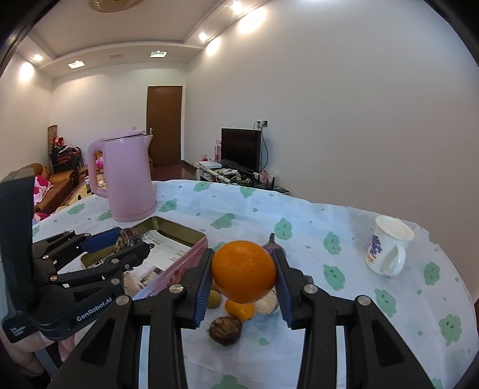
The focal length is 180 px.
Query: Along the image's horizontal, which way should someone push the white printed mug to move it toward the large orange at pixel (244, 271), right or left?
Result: left
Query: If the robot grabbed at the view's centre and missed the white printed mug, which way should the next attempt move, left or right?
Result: right
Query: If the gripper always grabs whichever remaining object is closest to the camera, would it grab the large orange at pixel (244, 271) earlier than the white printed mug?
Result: yes
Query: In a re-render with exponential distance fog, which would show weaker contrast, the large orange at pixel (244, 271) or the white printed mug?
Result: the white printed mug
